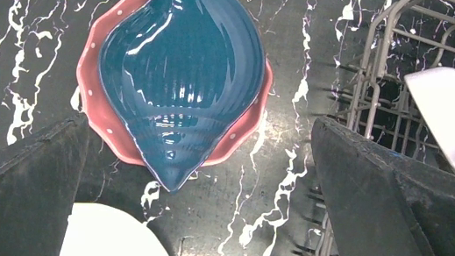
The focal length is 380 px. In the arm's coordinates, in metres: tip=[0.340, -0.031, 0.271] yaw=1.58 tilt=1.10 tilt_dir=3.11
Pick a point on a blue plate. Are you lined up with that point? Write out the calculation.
Blue plate: pixel (181, 72)
Spot straight below the gripper: (182, 147)
Offset right in the image: about -0.001 m
Offset up in the image: about 0.071 m
Image right, in the arm's axes = (cos(yaw), sin(yaw)) = (cos(1.58), sin(1.58)) = (-0.009, 1.000)
Image up, in the arm's axes = (-sin(yaw), cos(yaw)) = (-1.000, -0.009)
Move = offset right * image right + offset up * image up = -0.001 * (-0.009, 1.000) + 0.071 * (-1.000, -0.009) = (-0.071, -0.002) m
Goal = tip + move = (0.340, -0.031) + (-0.071, -0.002) = (0.269, -0.033) m
Distance to move = sqrt((-0.071)^2 + (-0.002)^2) = 0.071 m
Lined up (within 0.02 m)? 0.071 >= 0.02, so no
